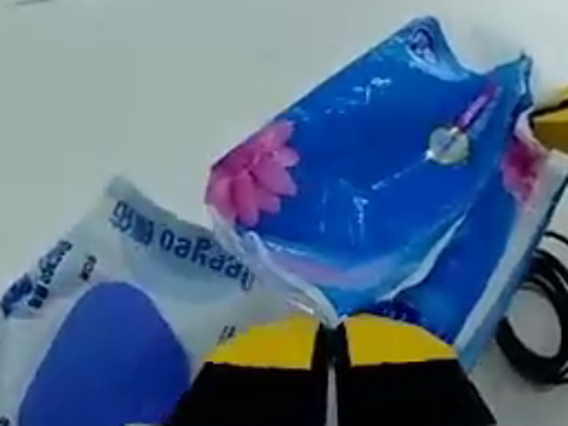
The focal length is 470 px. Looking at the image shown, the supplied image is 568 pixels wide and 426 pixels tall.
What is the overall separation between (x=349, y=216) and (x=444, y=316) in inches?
2.00

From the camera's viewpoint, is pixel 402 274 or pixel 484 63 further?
pixel 484 63

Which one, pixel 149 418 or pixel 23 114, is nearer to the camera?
pixel 149 418

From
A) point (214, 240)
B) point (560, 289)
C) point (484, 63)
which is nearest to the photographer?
point (214, 240)

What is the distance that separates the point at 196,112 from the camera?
1.033ft

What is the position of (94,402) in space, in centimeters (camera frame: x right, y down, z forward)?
(-9.4, 9.8, 20.5)

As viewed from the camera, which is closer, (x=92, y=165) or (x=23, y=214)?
(x=23, y=214)

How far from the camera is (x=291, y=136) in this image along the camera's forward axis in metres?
0.142

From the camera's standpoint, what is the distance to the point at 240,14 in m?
0.373

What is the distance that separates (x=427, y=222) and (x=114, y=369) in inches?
6.60

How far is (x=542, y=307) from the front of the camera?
0.315m

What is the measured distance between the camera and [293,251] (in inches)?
5.18

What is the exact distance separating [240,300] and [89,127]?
5.82 inches

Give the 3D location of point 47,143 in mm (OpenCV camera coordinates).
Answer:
(-152, -37, 271)

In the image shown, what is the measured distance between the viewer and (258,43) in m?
0.363

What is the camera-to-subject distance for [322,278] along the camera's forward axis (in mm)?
127

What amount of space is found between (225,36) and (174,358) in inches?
9.88

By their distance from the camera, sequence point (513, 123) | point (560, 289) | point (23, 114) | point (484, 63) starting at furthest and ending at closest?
point (484, 63) → point (560, 289) → point (23, 114) → point (513, 123)

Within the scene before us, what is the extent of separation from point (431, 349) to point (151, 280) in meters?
0.180

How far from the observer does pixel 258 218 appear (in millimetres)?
133

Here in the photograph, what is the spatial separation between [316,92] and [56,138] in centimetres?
20.1

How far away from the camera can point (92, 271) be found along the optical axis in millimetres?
237

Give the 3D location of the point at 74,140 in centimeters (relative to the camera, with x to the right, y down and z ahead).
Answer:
(-13.6, -4.0, 27.7)
